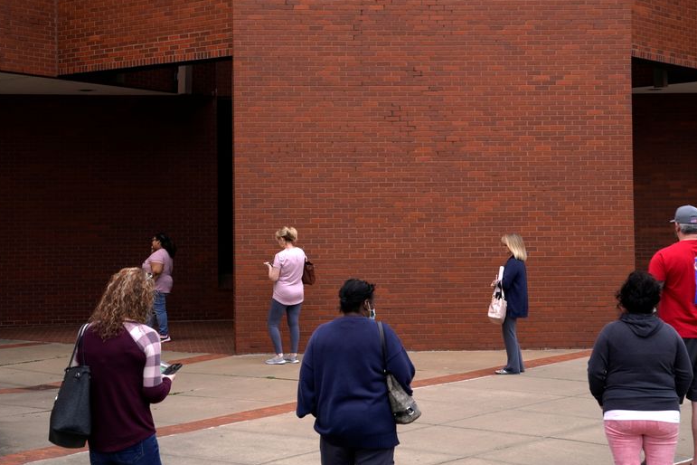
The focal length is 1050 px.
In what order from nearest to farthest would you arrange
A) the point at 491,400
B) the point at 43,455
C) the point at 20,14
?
the point at 43,455, the point at 491,400, the point at 20,14

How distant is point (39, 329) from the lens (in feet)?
60.2

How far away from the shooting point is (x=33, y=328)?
18514 mm

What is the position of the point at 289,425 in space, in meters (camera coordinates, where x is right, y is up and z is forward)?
(-0.53, -1.74, 9.43)

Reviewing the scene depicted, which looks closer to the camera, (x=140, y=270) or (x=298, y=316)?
(x=140, y=270)

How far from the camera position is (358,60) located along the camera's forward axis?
14.3 meters

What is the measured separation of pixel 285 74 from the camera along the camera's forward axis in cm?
1430

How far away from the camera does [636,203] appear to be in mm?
18893

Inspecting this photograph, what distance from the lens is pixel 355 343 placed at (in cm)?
536

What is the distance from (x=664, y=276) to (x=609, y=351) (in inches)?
70.0

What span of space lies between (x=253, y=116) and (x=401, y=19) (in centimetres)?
242

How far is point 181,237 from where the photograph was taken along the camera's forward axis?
767 inches

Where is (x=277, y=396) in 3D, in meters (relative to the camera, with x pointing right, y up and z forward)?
(-0.74, -1.73, 11.07)

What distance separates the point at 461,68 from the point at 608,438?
363 inches

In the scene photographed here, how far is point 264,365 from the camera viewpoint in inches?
531

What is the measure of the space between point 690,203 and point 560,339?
5976 millimetres

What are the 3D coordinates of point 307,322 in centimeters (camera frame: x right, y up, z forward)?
(-56, -124, 1441)

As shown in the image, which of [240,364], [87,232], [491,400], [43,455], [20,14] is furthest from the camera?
[87,232]

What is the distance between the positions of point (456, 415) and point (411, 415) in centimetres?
459

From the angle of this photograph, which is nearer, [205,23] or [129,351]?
[129,351]

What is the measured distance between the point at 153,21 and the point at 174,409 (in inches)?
279

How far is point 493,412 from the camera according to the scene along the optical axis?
995 cm

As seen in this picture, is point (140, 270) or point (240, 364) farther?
point (240, 364)
